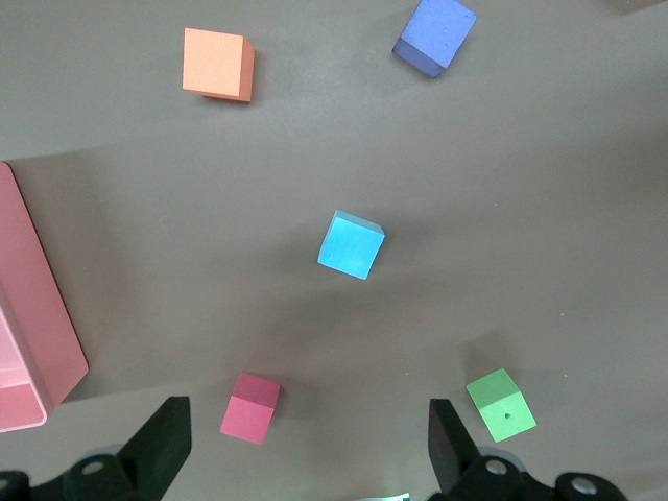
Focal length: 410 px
Printing this photo line by line beginning at the top, would the lime-green cube at (497, 397) start printing later than the block at (439, 25)?
Answer: yes
A gripper sweeps horizontally across the image from the right edge to the left edge. Which does it pass first, the lime-green cube at (497, 397) or the small sky-blue foam cube at (353, 239)?
Answer: the lime-green cube
